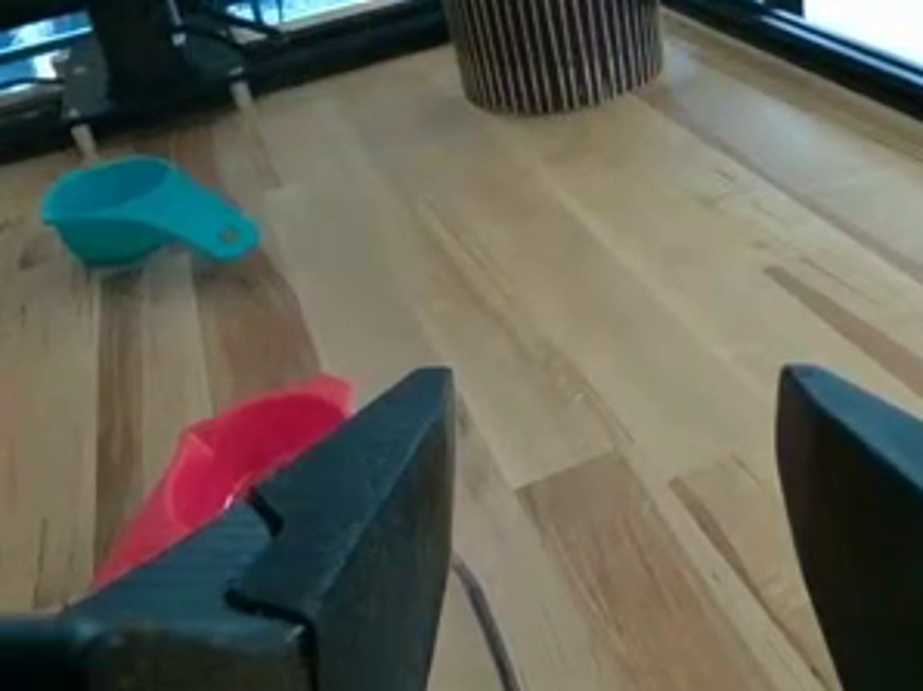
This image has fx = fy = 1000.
(1) depth from camera for the teal cup
Tell me briefly.
Solution: Estimated at 19.0 inches.
(2) How much does the teal cup measure along its longest side? Tell me briefly.
Solution: Somewhere around 4.0 inches.
